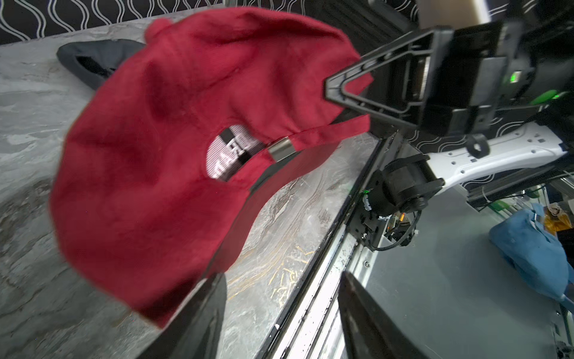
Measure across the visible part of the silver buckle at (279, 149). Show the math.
True size ≈ 1.9 cm
Endpoints: (271, 155), (291, 143)
Apparent size = √((291 − 271)² + (155 − 143)²) = 23 px
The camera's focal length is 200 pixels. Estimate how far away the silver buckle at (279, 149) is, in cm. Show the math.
Distance = focal length × true size ÷ apparent size = 200 × 1.9 ÷ 23 = 16.5 cm
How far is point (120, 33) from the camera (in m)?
0.49
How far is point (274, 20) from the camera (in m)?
0.12
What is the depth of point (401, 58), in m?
0.15
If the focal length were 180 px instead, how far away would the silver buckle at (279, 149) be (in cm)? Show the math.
Distance = focal length × true size ÷ apparent size = 180 × 1.9 ÷ 23 = 14.9 cm
